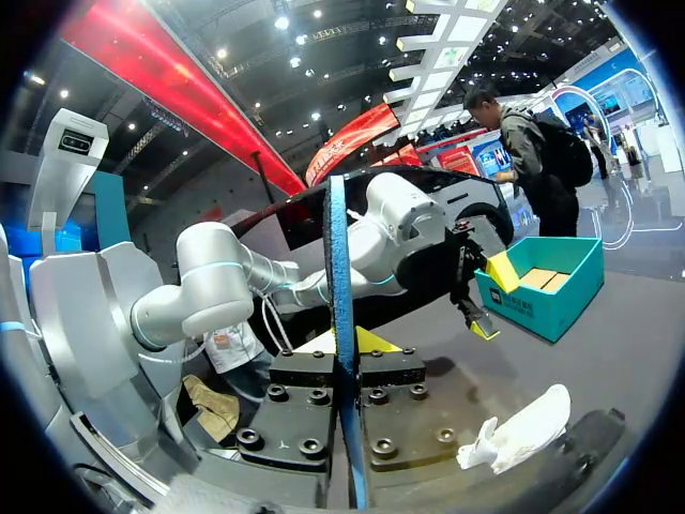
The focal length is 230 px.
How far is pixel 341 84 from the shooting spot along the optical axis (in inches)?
209.23

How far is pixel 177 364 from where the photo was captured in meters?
0.377

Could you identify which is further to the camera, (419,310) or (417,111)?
(417,111)

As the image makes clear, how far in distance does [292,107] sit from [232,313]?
6805mm

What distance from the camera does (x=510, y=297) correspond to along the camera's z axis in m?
0.499

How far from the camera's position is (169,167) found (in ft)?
16.563

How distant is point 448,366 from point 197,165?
7.820 metres

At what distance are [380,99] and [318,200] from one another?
19.263 ft

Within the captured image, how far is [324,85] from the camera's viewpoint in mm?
5162

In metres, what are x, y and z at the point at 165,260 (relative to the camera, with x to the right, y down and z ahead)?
(-5.793, 0.441, 5.514)

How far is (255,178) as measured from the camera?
641.5 cm

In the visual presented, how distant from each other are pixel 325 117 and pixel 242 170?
10.386 feet

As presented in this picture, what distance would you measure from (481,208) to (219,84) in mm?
6018

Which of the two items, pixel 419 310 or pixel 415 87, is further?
pixel 415 87

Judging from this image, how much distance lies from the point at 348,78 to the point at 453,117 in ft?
13.501

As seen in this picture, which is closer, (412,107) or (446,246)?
(446,246)

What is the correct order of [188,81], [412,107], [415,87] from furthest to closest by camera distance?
[412,107]
[415,87]
[188,81]

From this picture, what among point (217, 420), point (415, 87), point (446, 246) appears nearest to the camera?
point (446, 246)

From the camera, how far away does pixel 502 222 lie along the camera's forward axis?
259.6 cm

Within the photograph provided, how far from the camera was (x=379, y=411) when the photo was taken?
60 millimetres

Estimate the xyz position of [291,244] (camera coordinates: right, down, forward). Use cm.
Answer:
(-68.4, -2.8, 272.9)

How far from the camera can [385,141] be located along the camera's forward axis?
6.711 metres

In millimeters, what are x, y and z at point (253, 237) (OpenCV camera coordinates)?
(-1180, -122, 2673)
